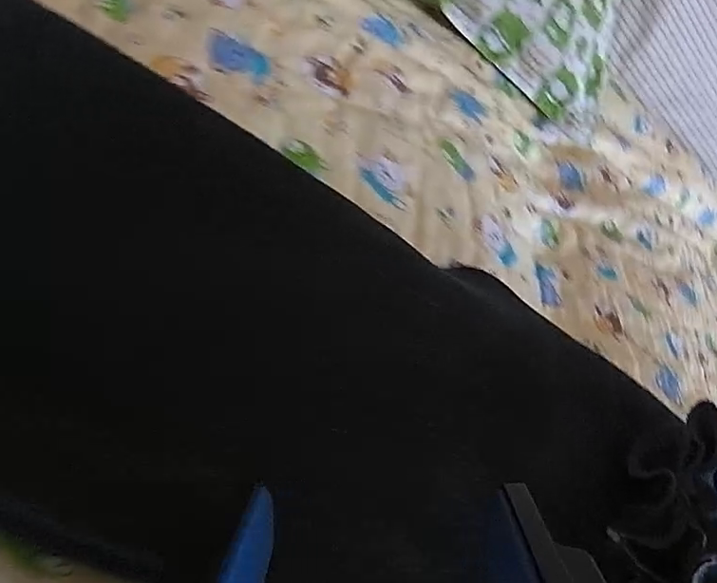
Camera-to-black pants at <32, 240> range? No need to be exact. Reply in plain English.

Close to 13 centimeters.

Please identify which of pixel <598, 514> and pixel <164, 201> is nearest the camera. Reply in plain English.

Pixel <164, 201>, it seems.

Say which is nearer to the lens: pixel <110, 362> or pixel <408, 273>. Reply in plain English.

pixel <110, 362>

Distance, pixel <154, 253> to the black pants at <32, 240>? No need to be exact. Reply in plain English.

Somewhere around 4 centimeters.

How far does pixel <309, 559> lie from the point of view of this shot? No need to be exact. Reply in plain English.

Depth: 15 centimeters.

